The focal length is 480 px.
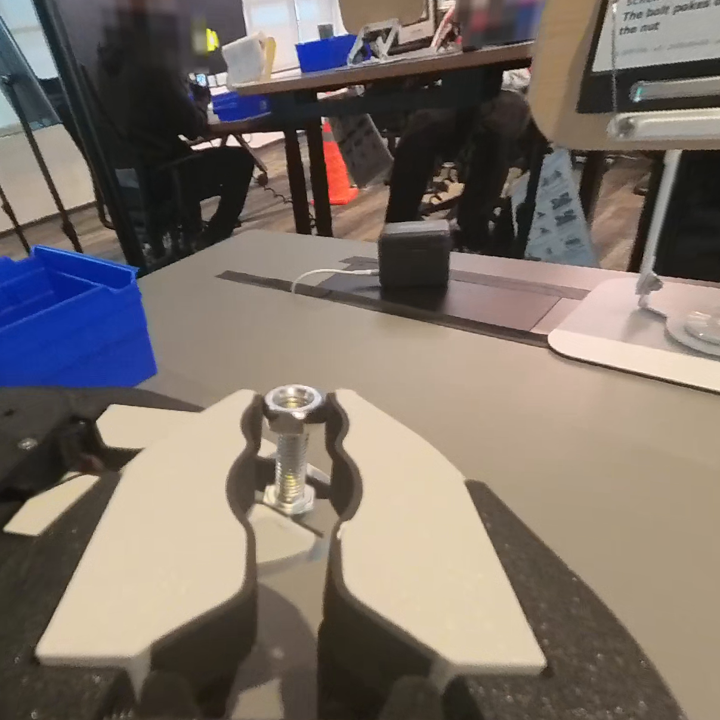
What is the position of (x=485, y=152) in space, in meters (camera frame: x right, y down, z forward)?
(0.494, -0.838, 2.277)

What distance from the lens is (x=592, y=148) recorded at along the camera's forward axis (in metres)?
0.396

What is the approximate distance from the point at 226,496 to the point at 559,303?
47.7 centimetres

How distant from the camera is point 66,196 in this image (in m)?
4.573

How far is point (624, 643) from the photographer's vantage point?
6.6 cm

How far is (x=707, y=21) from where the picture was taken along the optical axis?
0.342m

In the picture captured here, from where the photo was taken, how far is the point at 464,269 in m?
0.603

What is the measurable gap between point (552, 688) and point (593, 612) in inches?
0.61

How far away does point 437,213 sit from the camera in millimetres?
3116

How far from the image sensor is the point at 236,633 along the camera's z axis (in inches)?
2.52

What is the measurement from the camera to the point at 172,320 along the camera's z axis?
555 mm

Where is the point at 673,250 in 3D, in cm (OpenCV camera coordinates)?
(65.3, -21.5, 118.9)

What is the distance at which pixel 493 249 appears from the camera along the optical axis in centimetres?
220.5

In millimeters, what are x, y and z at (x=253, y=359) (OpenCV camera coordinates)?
(-107, 3, 462)
